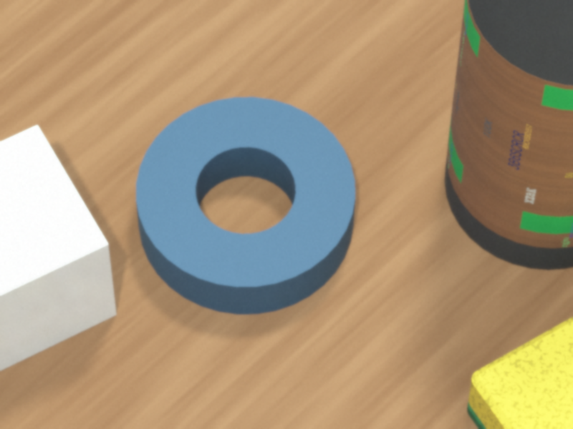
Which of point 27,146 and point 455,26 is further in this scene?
point 455,26

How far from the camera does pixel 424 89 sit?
0.860 m

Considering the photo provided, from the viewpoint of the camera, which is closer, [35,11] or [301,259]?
[301,259]

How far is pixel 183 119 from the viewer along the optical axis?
2.727ft

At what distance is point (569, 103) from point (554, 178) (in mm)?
43

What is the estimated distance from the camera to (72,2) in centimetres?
87.6

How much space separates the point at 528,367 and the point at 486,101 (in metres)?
0.084

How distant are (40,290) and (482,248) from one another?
0.486 feet

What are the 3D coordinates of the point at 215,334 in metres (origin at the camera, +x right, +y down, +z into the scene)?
(-0.022, 0.038, 0.814)

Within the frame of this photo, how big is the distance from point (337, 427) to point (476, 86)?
4.66 inches

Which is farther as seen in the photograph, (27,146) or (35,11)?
(35,11)

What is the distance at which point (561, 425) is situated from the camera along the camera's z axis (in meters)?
0.772

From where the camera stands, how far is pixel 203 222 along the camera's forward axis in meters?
0.813

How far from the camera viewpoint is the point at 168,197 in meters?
0.817

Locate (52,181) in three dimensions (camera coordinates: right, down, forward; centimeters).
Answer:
(-7.2, -1.0, 78.6)

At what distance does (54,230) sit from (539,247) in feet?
0.508

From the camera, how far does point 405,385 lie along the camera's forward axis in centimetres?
80.6

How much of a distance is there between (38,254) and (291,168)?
0.095 meters

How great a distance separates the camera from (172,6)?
2.873 feet

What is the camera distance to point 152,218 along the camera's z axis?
0.813m

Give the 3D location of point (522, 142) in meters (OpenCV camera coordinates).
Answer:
(0.070, -0.021, 0.763)
